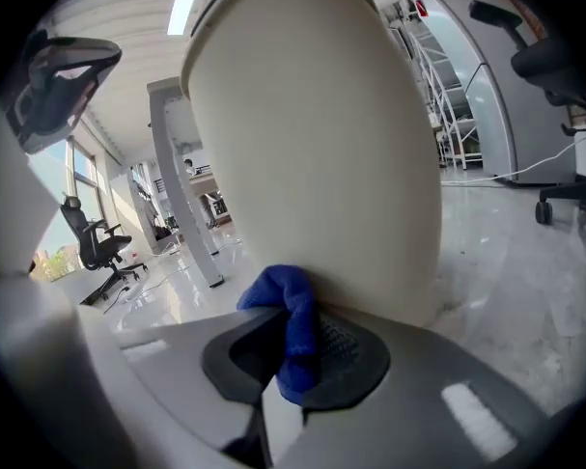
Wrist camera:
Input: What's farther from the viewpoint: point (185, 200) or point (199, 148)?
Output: point (199, 148)
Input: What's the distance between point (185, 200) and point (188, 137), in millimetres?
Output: around 614mm
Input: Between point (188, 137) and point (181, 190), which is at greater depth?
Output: point (188, 137)
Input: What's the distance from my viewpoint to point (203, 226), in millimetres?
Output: around 855mm
